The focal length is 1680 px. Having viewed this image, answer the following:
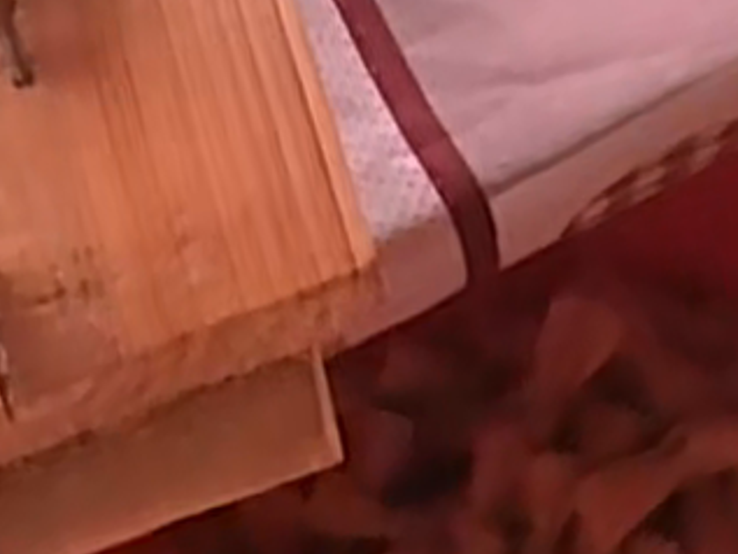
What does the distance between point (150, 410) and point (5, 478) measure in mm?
22

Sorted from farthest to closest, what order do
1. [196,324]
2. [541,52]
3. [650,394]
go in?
[650,394] > [541,52] > [196,324]

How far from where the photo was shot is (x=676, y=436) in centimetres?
42.6

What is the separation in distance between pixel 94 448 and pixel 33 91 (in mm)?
49

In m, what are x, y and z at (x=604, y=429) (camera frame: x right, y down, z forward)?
(0.061, 0.039, 0.433)

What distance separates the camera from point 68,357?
219 mm

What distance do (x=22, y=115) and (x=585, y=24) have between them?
3.69 inches

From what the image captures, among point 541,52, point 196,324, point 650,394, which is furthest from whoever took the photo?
point 650,394

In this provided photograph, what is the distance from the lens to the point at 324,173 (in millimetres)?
225

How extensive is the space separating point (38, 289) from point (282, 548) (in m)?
0.231

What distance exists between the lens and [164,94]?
0.754 ft

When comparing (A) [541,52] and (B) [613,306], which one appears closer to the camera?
(A) [541,52]

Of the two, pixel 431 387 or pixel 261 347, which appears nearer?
pixel 261 347

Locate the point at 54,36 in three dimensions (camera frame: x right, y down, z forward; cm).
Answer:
(-4.3, -3.3, 23.3)

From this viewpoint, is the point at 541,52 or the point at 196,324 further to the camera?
the point at 541,52

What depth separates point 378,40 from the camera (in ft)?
0.901

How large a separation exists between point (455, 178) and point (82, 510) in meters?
0.078

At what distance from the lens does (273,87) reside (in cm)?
22.9

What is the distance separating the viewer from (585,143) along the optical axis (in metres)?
0.267

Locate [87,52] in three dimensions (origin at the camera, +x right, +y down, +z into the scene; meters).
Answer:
(-0.039, -0.031, 0.233)

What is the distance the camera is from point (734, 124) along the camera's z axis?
0.945ft

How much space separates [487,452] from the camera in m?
0.435
